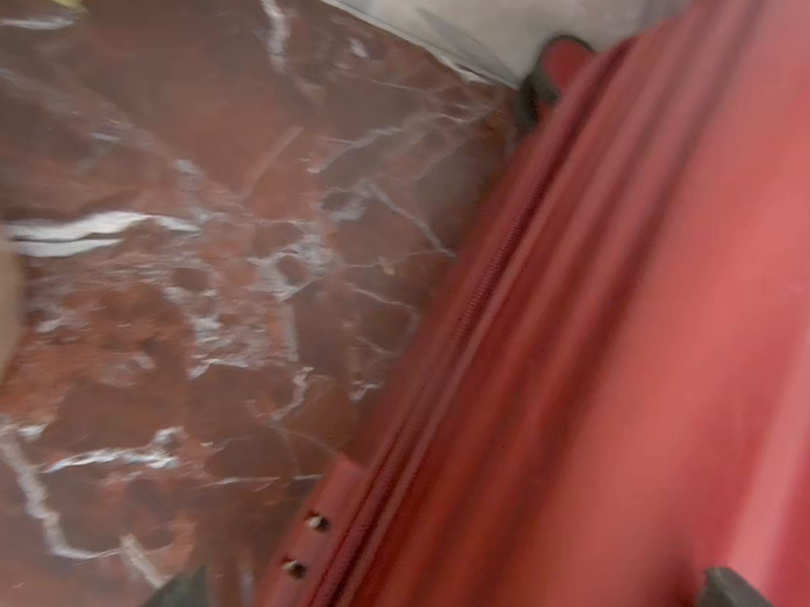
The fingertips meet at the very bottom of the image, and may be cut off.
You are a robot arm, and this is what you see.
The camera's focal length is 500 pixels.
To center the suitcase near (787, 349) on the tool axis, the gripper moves eight centimetres to the right and two centimetres up.
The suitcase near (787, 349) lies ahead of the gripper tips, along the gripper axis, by five centimetres.
